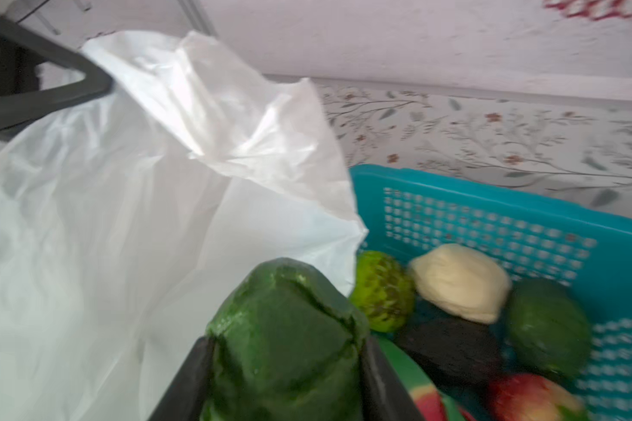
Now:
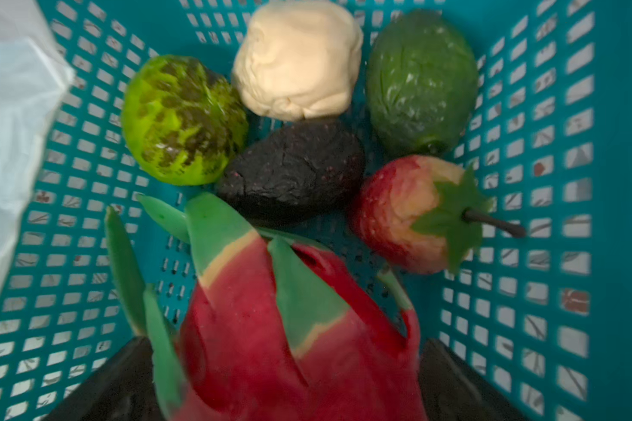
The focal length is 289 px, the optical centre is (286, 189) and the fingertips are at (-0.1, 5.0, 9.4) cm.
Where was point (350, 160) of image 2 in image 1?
[493, 360]
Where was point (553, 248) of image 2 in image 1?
out of view
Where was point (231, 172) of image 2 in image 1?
[409, 336]
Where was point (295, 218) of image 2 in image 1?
[447, 383]
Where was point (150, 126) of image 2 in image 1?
[370, 293]
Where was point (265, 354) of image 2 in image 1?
out of view
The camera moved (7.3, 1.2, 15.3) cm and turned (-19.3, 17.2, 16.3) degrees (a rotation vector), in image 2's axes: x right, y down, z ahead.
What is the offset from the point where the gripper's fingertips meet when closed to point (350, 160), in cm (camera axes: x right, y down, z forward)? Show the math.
Same point in image 1: (493, 360)
Lens distortion: small
Corrected for the turn = (493, 360) rotated by (19.3, -17.2, -16.3) degrees = (388, 195)
Disparity in x = 388 - 350 = 38 px
Pixels from centre = 388 - 286 = 102 px
Depth = (focal length * move right - pixels from centre * move ahead) / disparity = (289 * 7.3 - 102 * 15.3) / 38 = (2109.7 - 1560.6) / 38 = 549.1 / 38 = 14.5 cm
Right of the camera = (x - centre x) * depth / focal length = (350 - 286) * 14.5 / 289 = 3.2 cm
Down from the camera = (y - centre y) * depth / focal length = (160 - 189) * 14.5 / 289 = -1.5 cm
Offset = (right, down, depth) - fingertips = (3.2, -1.5, 14.5) - (-0.1, 5.0, 9.4) = (3.3, -6.5, 5.1) cm
Between the fingers? no
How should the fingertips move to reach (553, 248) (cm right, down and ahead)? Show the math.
Same point in image 1: out of view, so can't triangulate
Estimated depth: about 9.5 cm
Right of the camera = (x - centre x) * depth / focal length = (553 - 286) * 9.5 / 289 = 8.8 cm
Down from the camera = (y - centre y) * depth / focal length = (248 - 189) * 9.5 / 289 = 1.9 cm
Offset = (right, down, depth) - fingertips = (8.8, 1.9, 9.5) - (-0.1, 5.0, 9.4) = (8.9, -3.1, 0.1) cm
Between the fingers? no
